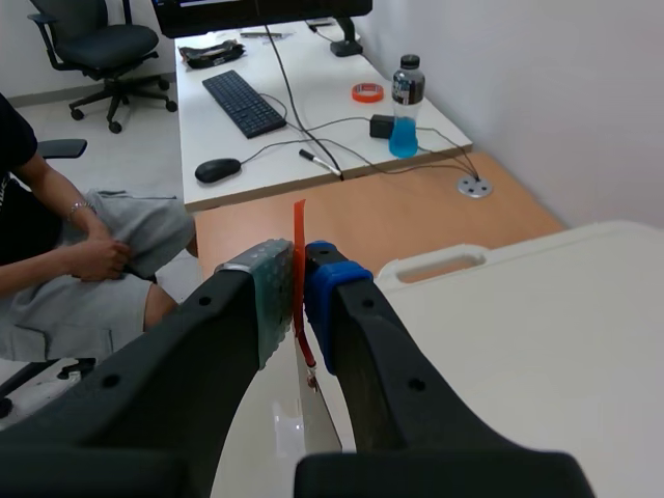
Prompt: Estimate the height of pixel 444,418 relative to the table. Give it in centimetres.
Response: 28.1

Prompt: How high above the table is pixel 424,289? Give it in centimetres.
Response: 0.0

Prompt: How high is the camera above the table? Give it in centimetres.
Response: 34.0

